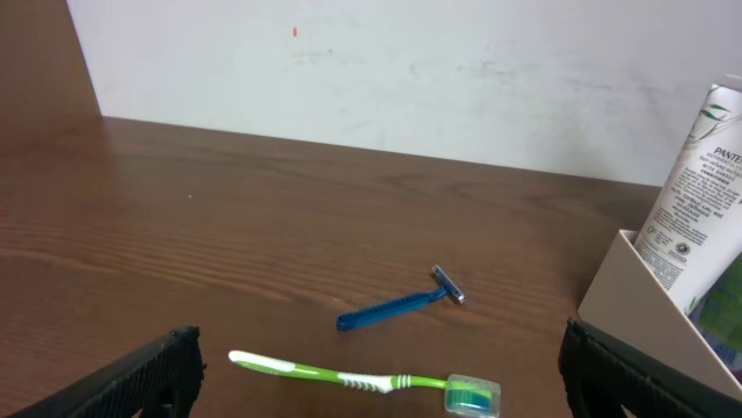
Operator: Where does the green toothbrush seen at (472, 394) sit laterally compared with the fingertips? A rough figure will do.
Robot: Right: 7 centimetres
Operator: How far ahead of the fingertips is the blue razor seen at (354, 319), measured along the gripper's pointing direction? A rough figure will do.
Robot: 16 centimetres
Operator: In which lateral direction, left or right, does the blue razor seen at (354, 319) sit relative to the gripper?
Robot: Left
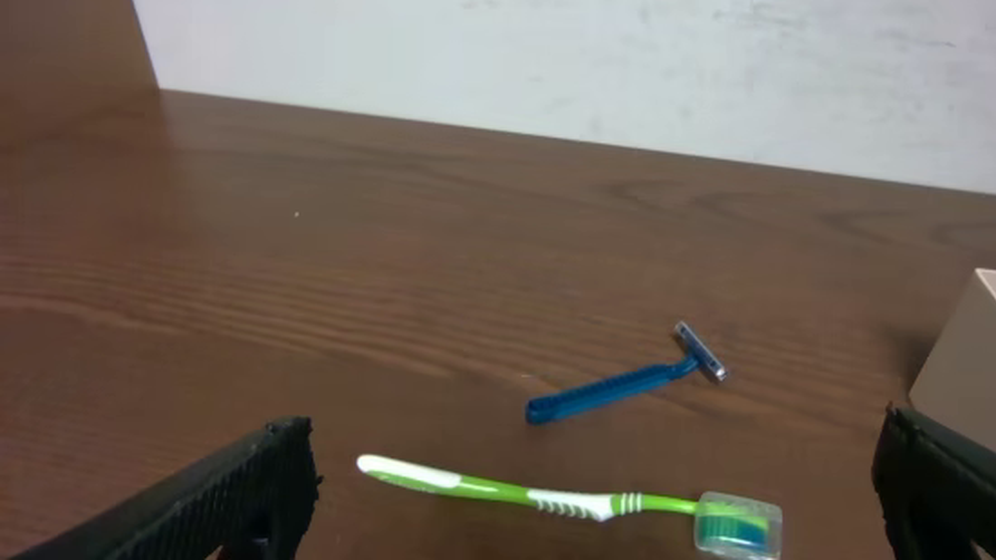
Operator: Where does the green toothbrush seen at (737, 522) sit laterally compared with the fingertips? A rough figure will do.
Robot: Right: 7 centimetres
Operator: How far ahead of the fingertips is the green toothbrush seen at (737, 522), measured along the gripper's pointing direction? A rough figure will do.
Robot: 10 centimetres
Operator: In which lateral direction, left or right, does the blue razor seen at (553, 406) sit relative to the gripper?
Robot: Left
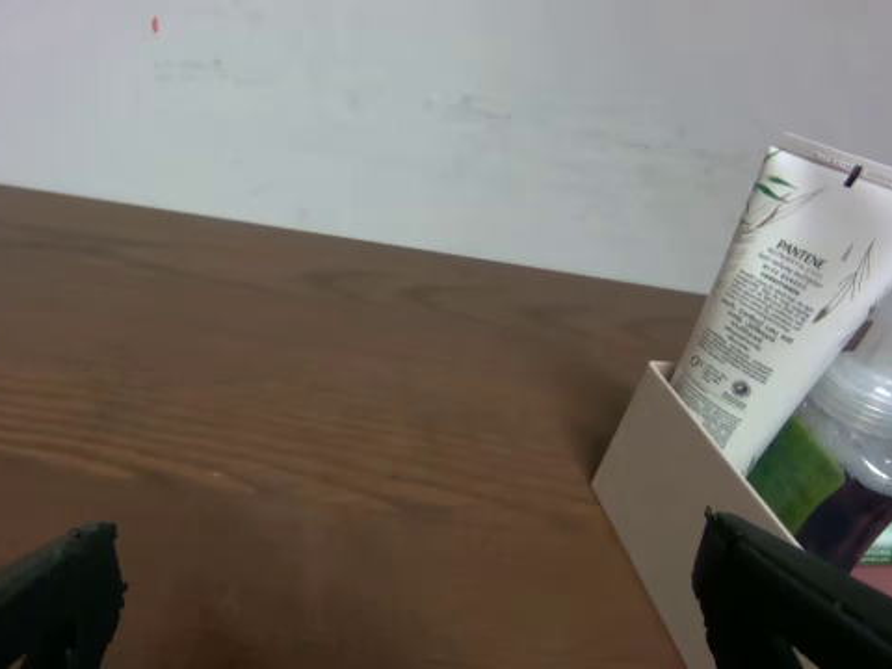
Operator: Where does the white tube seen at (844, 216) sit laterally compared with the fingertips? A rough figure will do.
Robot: Right: 18 centimetres
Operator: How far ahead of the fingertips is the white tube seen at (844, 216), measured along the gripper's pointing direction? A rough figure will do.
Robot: 16 centimetres
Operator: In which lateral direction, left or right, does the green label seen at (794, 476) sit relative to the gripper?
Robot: Right
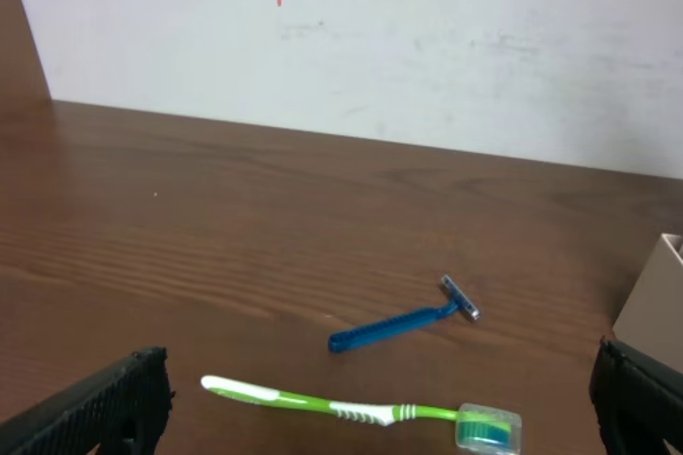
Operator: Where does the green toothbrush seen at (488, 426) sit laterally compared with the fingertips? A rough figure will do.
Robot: Right: 7 centimetres
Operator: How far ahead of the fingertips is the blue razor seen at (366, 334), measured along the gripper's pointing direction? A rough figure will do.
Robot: 17 centimetres
